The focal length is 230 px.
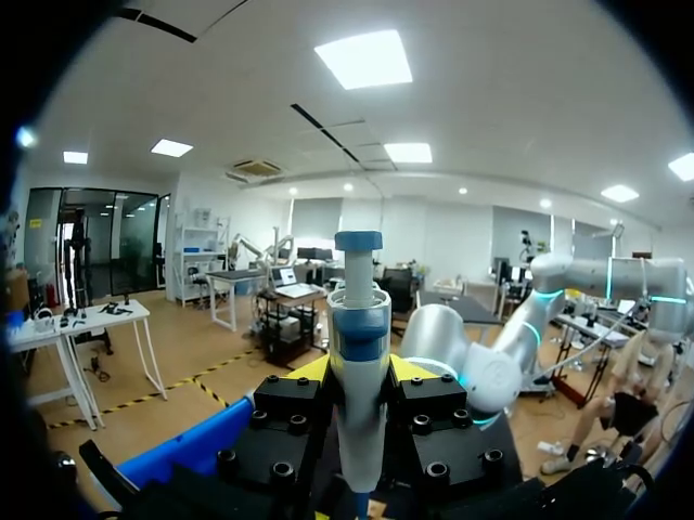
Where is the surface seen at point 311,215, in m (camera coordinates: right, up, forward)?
(-1.246, 1.503, 5.977)

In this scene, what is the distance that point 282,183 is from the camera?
4.39 metres

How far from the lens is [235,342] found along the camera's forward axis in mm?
2457

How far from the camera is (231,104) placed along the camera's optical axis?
5.154ft

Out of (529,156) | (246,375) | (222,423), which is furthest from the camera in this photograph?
(529,156)

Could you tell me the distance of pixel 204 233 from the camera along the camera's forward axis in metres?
3.98

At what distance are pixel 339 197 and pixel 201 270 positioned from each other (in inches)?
147.54

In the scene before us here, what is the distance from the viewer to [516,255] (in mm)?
4458

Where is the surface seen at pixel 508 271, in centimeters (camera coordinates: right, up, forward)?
(336.9, -1.0, 440.1)

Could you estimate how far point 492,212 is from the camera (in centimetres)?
457.5

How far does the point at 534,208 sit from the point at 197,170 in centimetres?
708.3

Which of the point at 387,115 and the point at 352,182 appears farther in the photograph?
the point at 352,182

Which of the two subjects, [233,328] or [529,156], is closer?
[529,156]

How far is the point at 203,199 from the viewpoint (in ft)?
12.59

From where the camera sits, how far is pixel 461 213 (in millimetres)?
4803

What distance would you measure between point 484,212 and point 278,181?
462.3 centimetres

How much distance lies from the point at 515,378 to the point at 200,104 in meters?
2.82

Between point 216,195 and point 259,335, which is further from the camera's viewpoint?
point 216,195

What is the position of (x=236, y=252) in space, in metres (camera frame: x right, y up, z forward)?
(-1.501, 0.223, 2.569)

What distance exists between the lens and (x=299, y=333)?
107.17 inches

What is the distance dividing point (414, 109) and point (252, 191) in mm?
4406

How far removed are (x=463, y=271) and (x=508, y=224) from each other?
62.58 inches

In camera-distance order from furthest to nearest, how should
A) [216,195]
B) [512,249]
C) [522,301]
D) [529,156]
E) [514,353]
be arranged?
[512,249] → [216,195] → [522,301] → [529,156] → [514,353]
